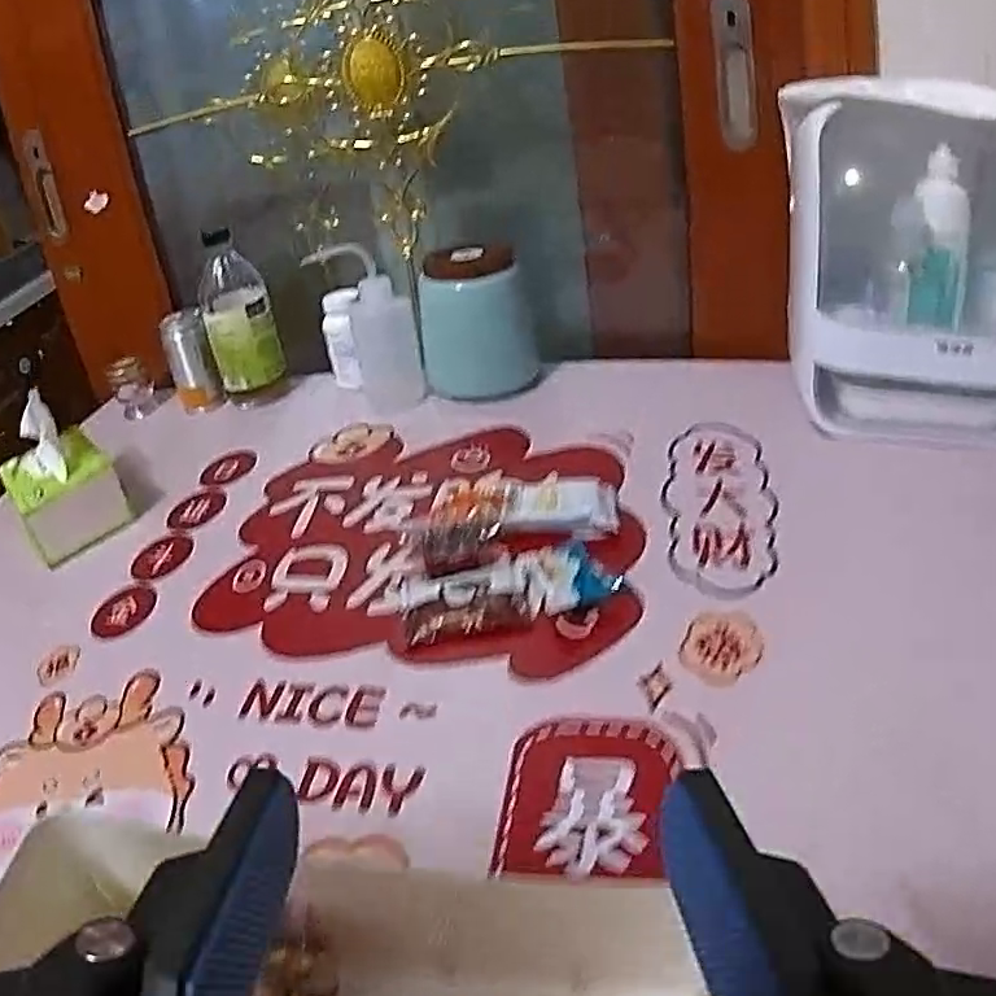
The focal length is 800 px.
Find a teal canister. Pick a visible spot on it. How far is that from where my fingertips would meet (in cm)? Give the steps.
Where the fingertips would meet: at (485, 797), depth ≈ 12.9 cm
Teal canister: at (472, 291), depth ≈ 67.8 cm
Ahead = object depth - fingertip depth = 67.8 - 12.9 = 54.9 cm
Right of the fingertips ≈ -0.7 cm
Down from the fingertips ≈ -29.3 cm
Straight-line distance = sqrt(ahead^2 + right^2 + down^2) = sqrt(54.9^2 + (-0.7)^2 + (-29.3)^2) = 62.2 cm
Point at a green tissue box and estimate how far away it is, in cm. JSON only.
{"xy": [75, 512], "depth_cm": 62.8}
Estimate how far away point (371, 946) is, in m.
0.317
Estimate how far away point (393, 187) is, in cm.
74.3
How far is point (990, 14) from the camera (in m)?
0.470
